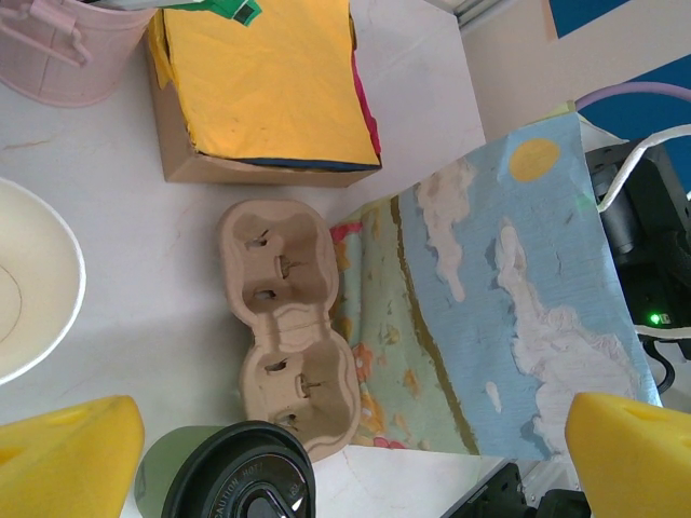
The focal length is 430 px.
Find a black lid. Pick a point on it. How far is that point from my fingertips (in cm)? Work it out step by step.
Where the fingertips would meet: at (353, 416), depth ≈ 9.4 cm
Black lid: at (251, 472), depth ≈ 22.0 cm
Ahead = object depth - fingertip depth = 22.0 - 9.4 = 12.6 cm
Right of the fingertips ≈ -5.1 cm
Down from the fingertips ≈ 7.7 cm
Distance = sqrt(ahead^2 + right^2 + down^2) = sqrt(12.6^2 + (-5.1)^2 + 7.7^2) = 15.6 cm
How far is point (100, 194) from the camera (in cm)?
31.0
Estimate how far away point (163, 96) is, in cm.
32.5
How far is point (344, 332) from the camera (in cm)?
38.6
